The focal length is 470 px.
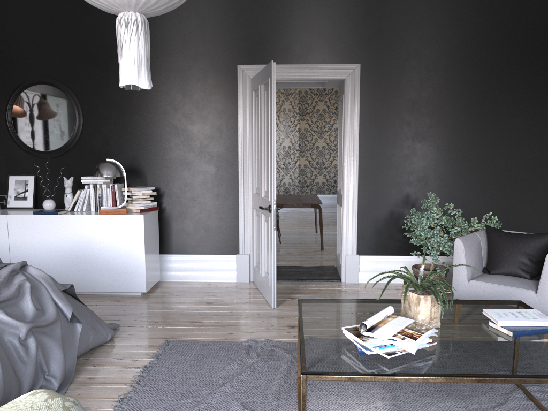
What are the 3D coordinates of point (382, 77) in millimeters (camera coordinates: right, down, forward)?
(1234, -1554, 5376)

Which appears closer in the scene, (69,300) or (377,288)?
(69,300)

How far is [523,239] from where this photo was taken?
4.07 meters

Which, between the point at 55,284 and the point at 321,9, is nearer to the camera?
the point at 55,284

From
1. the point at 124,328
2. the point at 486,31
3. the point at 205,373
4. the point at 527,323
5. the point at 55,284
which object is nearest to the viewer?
the point at 527,323

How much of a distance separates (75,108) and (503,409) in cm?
512

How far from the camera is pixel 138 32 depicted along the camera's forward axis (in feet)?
8.06

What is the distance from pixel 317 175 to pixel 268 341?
11.1 metres

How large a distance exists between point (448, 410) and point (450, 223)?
9.13 feet

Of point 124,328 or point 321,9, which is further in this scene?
point 321,9

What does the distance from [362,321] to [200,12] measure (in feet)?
13.6

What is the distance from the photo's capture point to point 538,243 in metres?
4.02

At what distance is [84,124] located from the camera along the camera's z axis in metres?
5.56

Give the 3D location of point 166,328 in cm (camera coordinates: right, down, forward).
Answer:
(-95, 100, 417)

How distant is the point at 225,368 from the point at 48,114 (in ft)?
12.8

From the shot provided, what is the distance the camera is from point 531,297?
3.71 m

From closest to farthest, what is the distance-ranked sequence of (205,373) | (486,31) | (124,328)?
1. (205,373)
2. (124,328)
3. (486,31)

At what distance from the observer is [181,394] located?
2990 mm

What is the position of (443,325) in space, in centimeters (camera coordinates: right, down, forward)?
(94, 61, 262)

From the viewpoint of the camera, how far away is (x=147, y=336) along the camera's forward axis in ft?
13.0

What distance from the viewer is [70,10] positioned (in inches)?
213

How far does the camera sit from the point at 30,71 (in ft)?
18.1

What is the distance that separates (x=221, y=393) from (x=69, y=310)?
128cm
